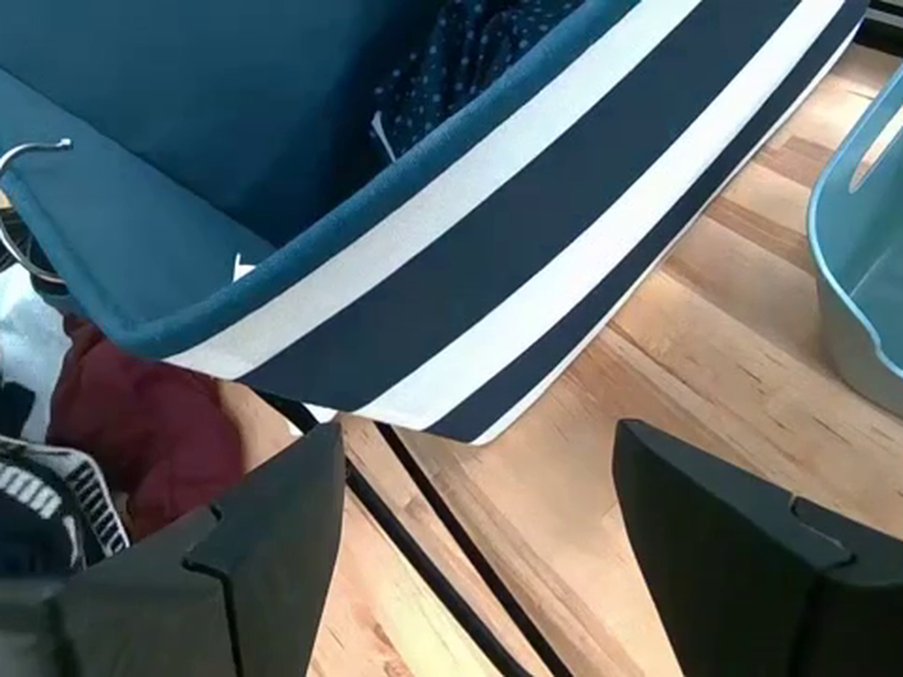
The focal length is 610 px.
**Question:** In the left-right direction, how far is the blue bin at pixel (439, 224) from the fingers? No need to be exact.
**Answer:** left by 9mm

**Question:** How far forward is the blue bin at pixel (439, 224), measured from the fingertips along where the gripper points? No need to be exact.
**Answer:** around 62mm

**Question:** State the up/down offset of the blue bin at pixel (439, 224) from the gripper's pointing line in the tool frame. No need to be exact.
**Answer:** up by 29mm

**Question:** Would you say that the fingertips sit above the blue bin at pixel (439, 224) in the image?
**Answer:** no

